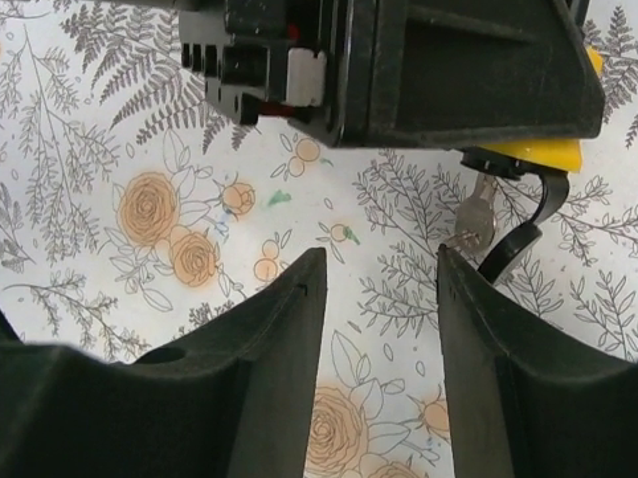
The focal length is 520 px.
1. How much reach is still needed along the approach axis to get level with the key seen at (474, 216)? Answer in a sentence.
The along-axis distance from the fingertips to the key seen at (474, 216) works out to 0.051 m.
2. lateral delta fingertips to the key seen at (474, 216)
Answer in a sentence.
The off-center distance of the key seen at (474, 216) from the gripper centerline is 0.038 m right.
